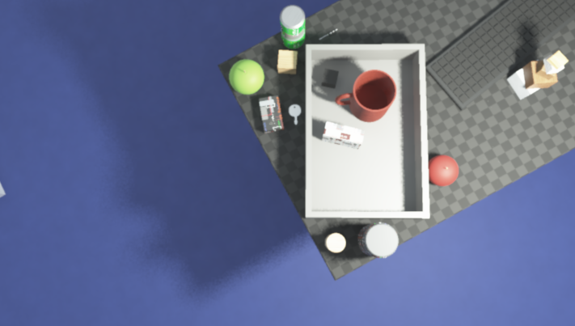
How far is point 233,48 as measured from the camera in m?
1.987

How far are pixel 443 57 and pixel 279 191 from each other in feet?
2.721

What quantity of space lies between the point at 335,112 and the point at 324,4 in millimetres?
867

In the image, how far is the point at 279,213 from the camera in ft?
6.245

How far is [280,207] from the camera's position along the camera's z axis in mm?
1906

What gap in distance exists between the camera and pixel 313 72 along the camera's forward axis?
1.280 m

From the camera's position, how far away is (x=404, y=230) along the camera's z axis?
1229 millimetres

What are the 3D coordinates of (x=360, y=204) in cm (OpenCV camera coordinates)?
(16.4, 9.3, 123.6)

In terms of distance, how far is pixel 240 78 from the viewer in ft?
3.979

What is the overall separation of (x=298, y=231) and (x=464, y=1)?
3.080 feet

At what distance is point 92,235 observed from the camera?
1.910m

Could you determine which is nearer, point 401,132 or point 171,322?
point 401,132

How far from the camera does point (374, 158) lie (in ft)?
4.097

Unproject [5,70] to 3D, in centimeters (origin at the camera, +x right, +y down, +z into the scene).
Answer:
(-103.0, -33.7, 199.9)

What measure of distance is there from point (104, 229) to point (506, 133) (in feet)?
4.424

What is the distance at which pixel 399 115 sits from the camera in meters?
1.261

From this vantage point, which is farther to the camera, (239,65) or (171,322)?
(171,322)

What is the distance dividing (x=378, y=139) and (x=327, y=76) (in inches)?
7.32

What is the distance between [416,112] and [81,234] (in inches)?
50.11

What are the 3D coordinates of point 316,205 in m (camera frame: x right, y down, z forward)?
(0.066, 0.097, 1.238)
